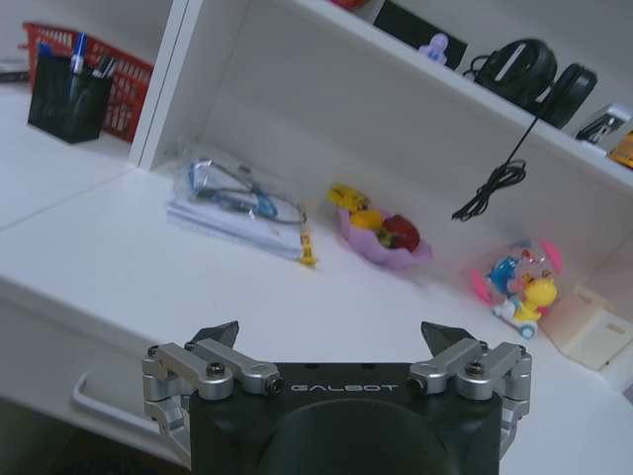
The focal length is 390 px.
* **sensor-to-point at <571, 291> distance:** 842 millimeters
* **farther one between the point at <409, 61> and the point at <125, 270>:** the point at <409, 61>
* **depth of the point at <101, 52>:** 779 millimeters
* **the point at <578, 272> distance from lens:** 916 millimeters
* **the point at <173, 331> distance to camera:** 367 millimeters
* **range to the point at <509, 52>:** 591 millimeters
